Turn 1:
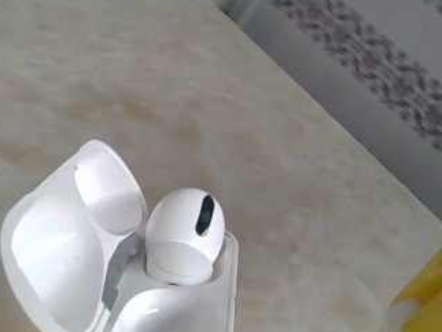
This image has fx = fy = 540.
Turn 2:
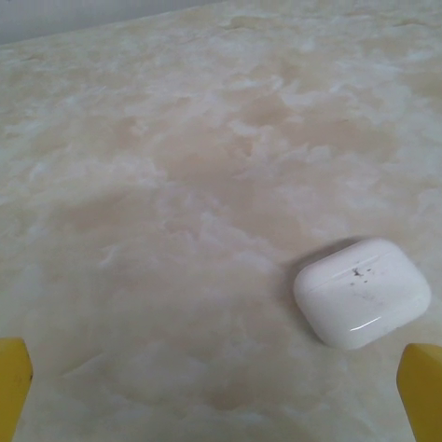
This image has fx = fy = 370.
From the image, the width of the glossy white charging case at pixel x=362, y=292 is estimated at 58 mm.
